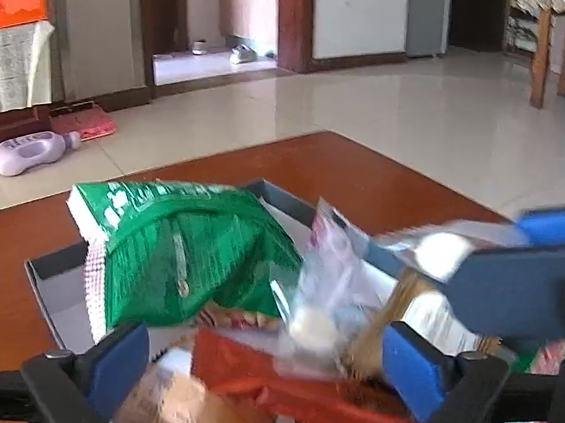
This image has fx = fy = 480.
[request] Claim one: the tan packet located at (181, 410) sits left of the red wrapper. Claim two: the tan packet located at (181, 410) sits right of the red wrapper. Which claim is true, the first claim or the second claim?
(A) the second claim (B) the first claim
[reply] B
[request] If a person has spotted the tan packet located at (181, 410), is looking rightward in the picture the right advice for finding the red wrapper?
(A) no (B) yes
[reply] B
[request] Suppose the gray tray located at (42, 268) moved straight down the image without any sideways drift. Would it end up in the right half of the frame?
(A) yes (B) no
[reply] B
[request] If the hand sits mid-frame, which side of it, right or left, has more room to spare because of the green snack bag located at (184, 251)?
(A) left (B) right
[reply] B
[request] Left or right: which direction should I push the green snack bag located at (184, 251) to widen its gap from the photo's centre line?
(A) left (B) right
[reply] A
